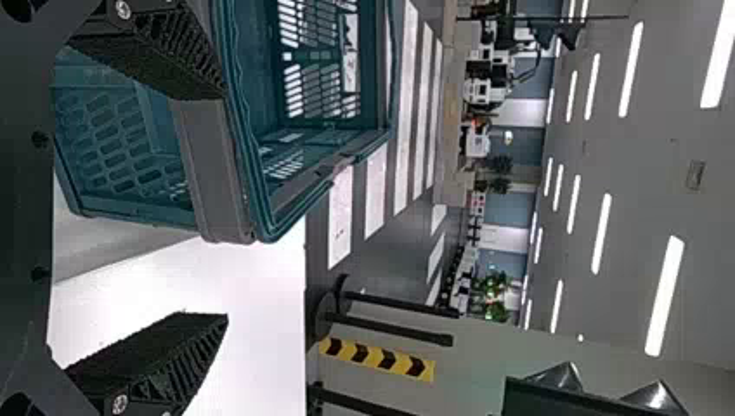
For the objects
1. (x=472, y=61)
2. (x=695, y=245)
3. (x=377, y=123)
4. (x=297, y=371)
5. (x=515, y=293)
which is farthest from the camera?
(x=515, y=293)

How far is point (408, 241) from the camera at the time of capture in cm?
506.1

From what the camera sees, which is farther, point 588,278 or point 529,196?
point 529,196

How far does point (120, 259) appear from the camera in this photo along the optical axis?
30.6 cm

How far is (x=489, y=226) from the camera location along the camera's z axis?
46.370ft

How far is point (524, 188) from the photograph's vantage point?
1329.5 cm

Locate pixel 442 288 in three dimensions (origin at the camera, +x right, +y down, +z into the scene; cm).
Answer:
(189.2, 207.3, 945.7)

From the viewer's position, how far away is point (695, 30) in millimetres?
3598

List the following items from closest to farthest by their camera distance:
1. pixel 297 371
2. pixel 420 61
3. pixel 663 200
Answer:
pixel 297 371
pixel 663 200
pixel 420 61

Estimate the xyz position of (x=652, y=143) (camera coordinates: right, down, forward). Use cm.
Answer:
(327.1, -72.9, 427.5)

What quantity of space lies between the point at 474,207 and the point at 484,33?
7232 millimetres

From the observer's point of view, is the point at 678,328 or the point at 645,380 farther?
the point at 678,328

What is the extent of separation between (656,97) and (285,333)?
208.82 inches

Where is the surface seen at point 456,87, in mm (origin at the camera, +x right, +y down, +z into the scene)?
(1680, -2244, 7077)

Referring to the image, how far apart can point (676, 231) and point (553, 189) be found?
24.641 ft

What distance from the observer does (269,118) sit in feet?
1.64

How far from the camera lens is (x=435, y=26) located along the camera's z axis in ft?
17.05

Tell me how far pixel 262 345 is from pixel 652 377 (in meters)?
2.81

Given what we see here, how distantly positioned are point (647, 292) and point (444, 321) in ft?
8.17

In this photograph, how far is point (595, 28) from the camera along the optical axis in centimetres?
777.5

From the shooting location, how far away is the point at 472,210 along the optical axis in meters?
14.15

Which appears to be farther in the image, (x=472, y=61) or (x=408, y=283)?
(x=472, y=61)

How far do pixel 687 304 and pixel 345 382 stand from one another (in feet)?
9.61
